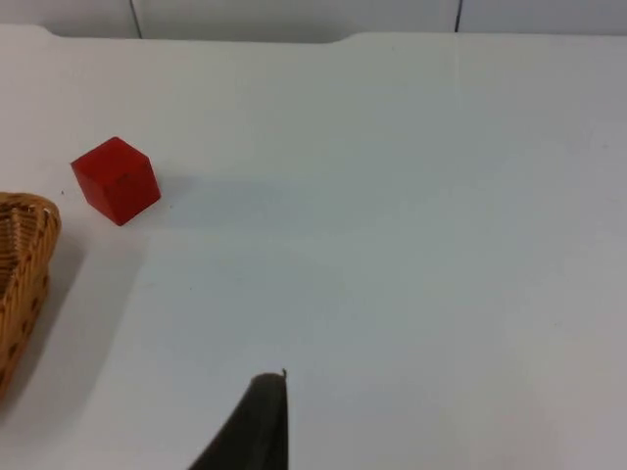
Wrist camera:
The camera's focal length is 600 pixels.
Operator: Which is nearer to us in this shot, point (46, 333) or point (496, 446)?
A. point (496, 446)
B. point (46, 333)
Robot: A.
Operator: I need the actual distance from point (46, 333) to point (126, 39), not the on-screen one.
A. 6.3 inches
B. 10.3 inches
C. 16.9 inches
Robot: C.
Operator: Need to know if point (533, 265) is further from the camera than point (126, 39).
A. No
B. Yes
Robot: A.
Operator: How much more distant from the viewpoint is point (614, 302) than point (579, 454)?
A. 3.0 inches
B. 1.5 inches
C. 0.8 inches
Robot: A.
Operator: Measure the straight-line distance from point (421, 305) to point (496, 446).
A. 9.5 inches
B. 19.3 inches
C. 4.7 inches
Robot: C.
